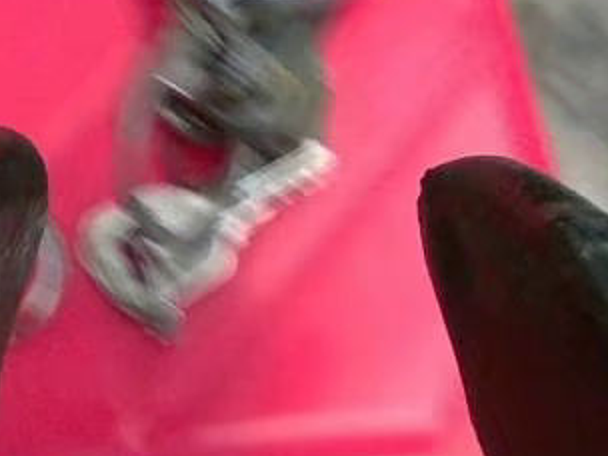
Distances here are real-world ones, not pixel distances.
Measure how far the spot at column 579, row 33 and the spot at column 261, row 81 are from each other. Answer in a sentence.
Taking depth into account, the spot at column 579, row 33 and the spot at column 261, row 81 are 67.8 cm apart.
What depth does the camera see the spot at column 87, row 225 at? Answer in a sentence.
The camera is separated from the spot at column 87, row 225 by 13.6 cm.
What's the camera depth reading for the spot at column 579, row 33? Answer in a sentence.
The spot at column 579, row 33 lies at roughly 75.4 cm from the camera.
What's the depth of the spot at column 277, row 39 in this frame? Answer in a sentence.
The spot at column 277, row 39 appears at a camera distance of 15.0 cm.
